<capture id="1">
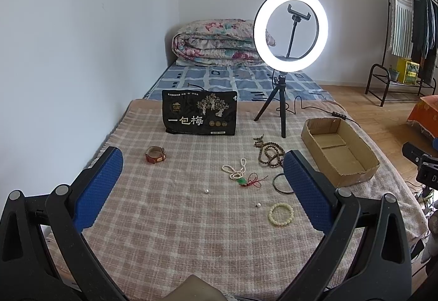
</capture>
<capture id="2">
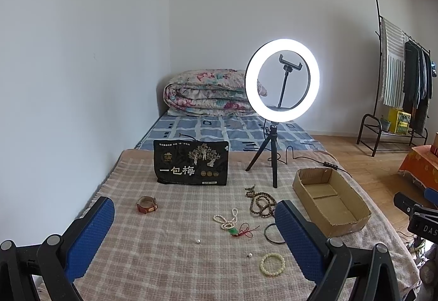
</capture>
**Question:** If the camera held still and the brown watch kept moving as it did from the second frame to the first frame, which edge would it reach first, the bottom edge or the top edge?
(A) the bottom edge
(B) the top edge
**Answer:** (B) the top edge

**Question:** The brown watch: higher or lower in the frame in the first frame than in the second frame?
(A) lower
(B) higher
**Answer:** (B) higher

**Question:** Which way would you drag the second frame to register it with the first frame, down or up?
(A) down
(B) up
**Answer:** (B) up

